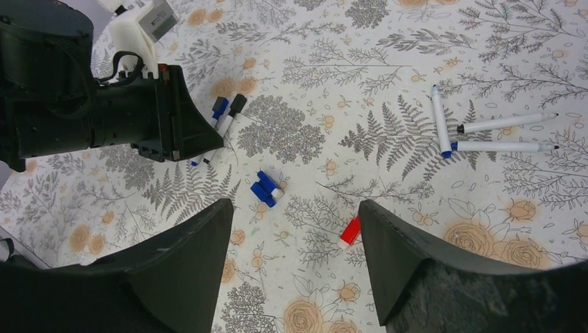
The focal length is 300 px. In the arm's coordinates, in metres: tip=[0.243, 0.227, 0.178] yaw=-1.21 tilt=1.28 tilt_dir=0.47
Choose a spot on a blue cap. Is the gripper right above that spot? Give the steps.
Blue cap: at (221, 103)
Where the gripper would land: (356, 249)
Error right in the picture ≈ -0.170 m
Error up in the picture ≈ 0.203 m
Picture right, in the arm's axes = (cos(yaw), sin(yaw)) = (cos(-1.21), sin(-1.21)) = (0.353, -0.936)
Picture up, in the arm's axes = (-sin(yaw), cos(yaw)) = (0.936, 0.353)
Move = error right · picture right + error up · picture up = -0.170 · (0.353, -0.936) + 0.203 · (0.936, 0.353) = (0.130, 0.231) m
Target = tip + move = (0.243, 0.227) + (0.130, 0.231) = (0.373, 0.458) m
Length of the move = √(0.130² + 0.231²) = 0.265 m
Lined up (within 0.02 m)? 0.265 ≥ 0.02, so no
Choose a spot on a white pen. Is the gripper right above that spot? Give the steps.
White pen: at (498, 123)
Where the gripper would land: (356, 249)
Error right in the picture ≈ 0.148 m
Error up in the picture ≈ 0.112 m
Picture right, in the arm's axes = (cos(yaw), sin(yaw)) = (cos(-1.21), sin(-1.21)) = (0.353, -0.936)
Picture up, in the arm's axes = (-sin(yaw), cos(yaw)) = (0.936, 0.353)
Move = error right · picture right + error up · picture up = 0.148 · (0.353, -0.936) + 0.112 · (0.936, 0.353) = (0.157, -0.099) m
Target = tip + move = (0.243, 0.227) + (0.157, -0.099) = (0.400, 0.128) m
Length of the move = √(0.157² + (-0.099)²) = 0.186 m
Lined up (within 0.02 m)? 0.186 ≥ 0.02, so no
